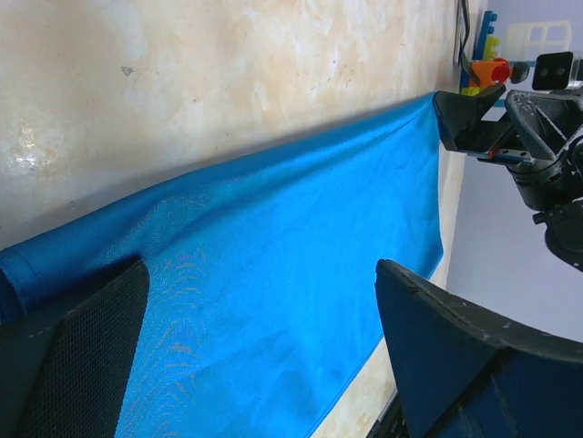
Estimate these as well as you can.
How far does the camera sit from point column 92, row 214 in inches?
4.9 inches
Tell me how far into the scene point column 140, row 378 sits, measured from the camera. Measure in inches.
6.1 inches
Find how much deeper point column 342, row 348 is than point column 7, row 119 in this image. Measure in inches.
9.4 inches
